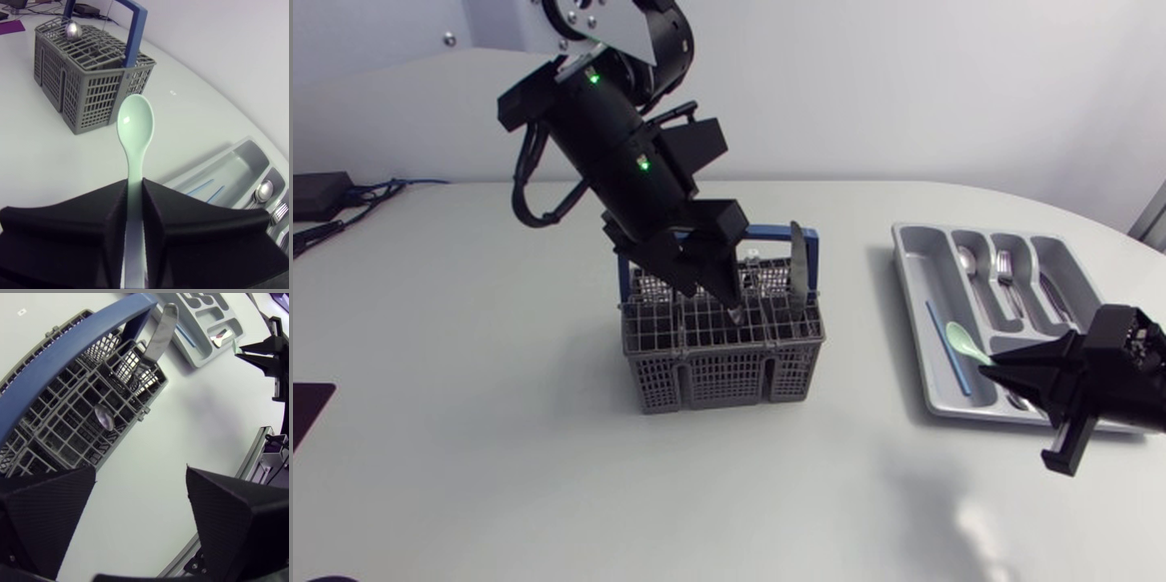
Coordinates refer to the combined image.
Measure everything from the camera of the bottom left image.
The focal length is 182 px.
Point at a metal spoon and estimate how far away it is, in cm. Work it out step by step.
Location: (103, 415)
Edges: (96, 404), (113, 430)
Span in the image = √((113 - 96)² + (430 - 404)²) = 31 px
True span ≈ 2.9 cm
Depth = focal length · true span / span in the image = 182 · 2.9 / 31 = 17.0 cm
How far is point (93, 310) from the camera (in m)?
0.318
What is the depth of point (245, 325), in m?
0.529
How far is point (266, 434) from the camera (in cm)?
42.7
